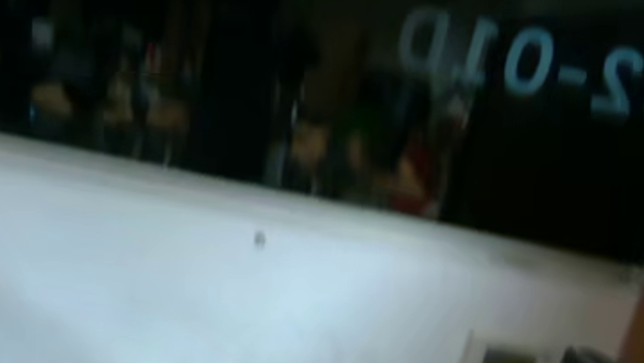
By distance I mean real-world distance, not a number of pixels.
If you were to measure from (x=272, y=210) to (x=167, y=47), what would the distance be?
0.908 ft

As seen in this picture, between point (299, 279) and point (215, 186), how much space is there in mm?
183

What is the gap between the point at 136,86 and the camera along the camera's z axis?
31.96 inches

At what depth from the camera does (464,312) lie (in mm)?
873

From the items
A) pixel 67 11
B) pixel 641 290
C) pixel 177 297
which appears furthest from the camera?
pixel 641 290

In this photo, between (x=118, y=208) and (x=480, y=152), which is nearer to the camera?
(x=118, y=208)

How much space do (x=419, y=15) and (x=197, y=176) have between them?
1.290 feet

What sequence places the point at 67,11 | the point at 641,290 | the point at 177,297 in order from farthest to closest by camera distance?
the point at 641,290, the point at 177,297, the point at 67,11

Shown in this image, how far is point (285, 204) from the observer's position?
2.787 ft

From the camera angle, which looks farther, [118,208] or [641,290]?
[641,290]

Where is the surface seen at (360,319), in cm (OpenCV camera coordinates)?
(5.5, 20.3, 87.3)

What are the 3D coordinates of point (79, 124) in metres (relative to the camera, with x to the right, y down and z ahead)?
(-0.354, -0.083, 0.817)

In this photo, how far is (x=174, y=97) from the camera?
81.9 cm

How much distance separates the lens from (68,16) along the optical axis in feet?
2.571

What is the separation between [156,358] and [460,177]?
1.754 feet

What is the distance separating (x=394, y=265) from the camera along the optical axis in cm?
85.2

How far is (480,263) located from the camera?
85.6 cm

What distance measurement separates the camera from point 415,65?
2.748 ft

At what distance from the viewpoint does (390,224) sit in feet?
2.843

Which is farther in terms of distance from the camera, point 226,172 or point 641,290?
point 641,290

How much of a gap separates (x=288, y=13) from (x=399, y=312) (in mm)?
461

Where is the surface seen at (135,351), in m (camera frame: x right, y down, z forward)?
(-0.287, 0.261, 0.876)

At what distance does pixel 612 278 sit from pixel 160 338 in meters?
0.685
